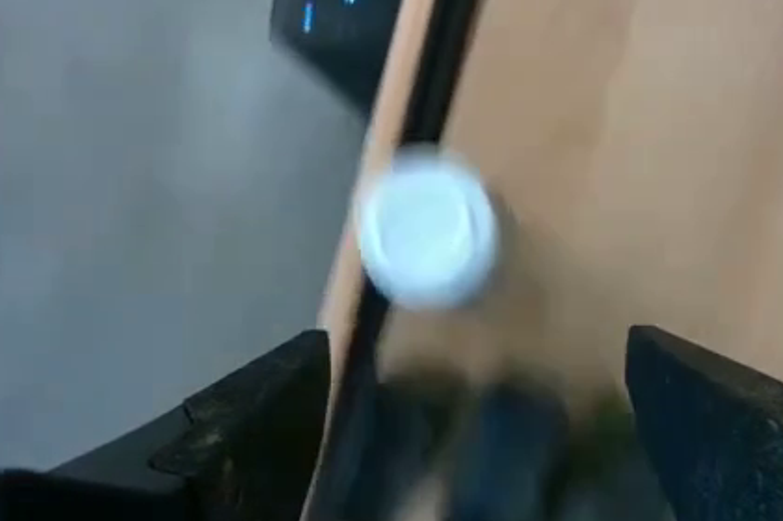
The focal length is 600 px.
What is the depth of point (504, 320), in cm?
28.6
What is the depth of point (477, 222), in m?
0.184
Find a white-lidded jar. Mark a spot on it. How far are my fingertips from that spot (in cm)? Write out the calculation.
Where the fingertips would meet: pixel (480, 351), depth ≈ 11.0 cm
White-lidded jar: pixel (426, 211), depth ≈ 18.8 cm
Forward = object depth − fingertip depth = 18.8 − 11.0 = 7.8 cm
Right of the fingertips ≈ -0.9 cm
Down from the fingertips ≈ -3.0 cm
Straight-line distance = √(forward² + right² + down²) = √(7.8² + (-0.9)² + (-3.0)²) = 8.4 cm
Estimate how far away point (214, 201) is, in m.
1.302
